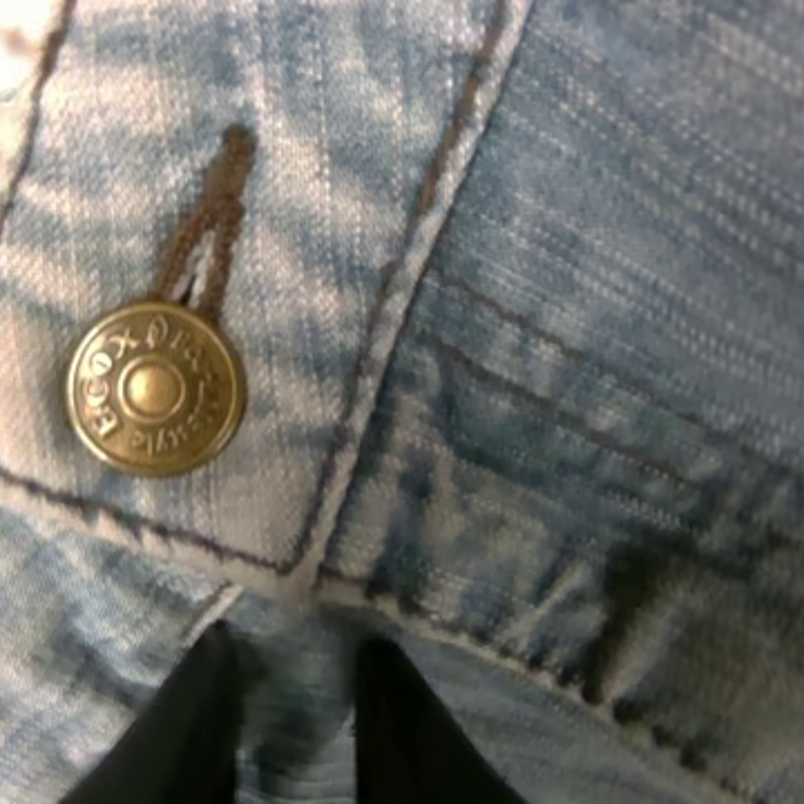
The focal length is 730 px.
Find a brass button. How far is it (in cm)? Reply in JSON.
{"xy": [157, 371], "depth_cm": 8.7}
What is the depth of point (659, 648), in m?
0.098
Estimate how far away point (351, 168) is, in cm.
8.4
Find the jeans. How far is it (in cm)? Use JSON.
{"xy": [615, 461], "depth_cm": 9.3}
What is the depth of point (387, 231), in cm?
8.5
